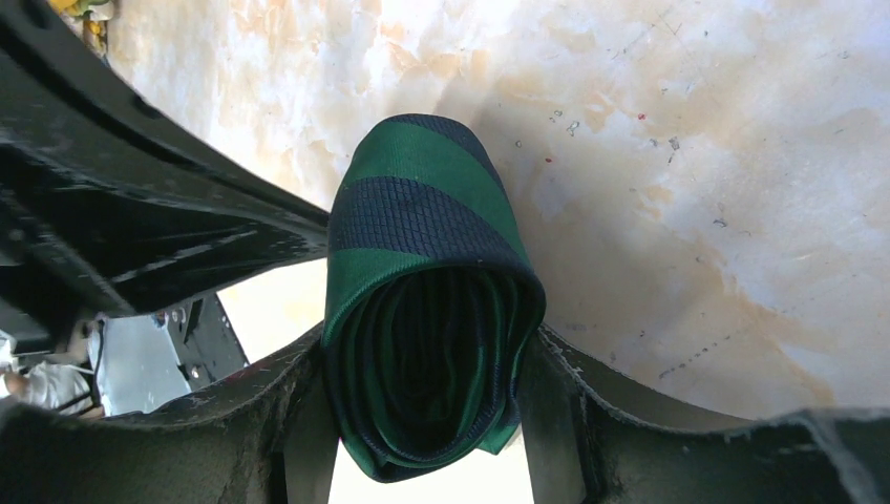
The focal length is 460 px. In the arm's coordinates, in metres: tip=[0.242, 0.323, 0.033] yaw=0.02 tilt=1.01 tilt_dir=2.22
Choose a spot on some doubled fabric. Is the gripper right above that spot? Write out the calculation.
Doubled fabric: at (433, 309)
Where the gripper would land: (473, 307)
Error right in the image ≈ 0.019 m (measured parallel to the ground, though from here the point appears left of the landing spot)
Error up in the image ≈ 0.009 m
Image right, in the arm's axes = (cos(yaw), sin(yaw)) = (cos(0.02), sin(0.02)) = (1.000, 0.020)
Image up, in the arm's axes = (-sin(yaw), cos(yaw)) = (-0.020, 1.000)
Move = error right × image right + error up × image up = 0.019 × (1.000, 0.020) + 0.009 × (-0.020, 1.000) = (0.019, 0.009) m
Target = tip + move = (0.242, 0.323) + (0.019, 0.009) = (0.261, 0.332) m
Distance to move = √(0.019² + 0.009²) = 0.021 m
Lined up (within 0.02 m)? 0.021 ≥ 0.02, so no
